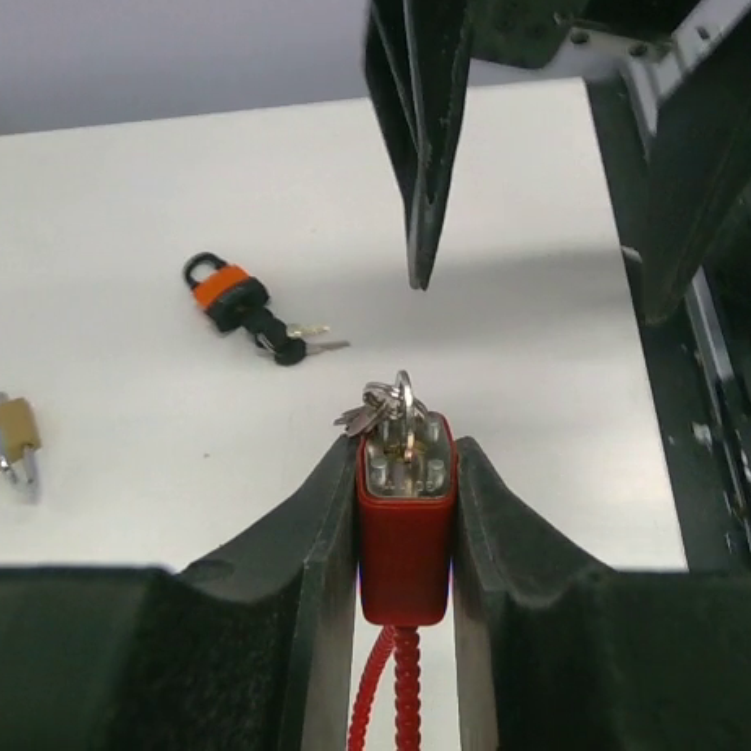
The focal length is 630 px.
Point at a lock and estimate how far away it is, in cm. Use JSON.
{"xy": [228, 291], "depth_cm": 46.0}
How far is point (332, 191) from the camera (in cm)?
53.8
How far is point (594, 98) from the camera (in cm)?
57.9
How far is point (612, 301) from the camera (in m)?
0.448
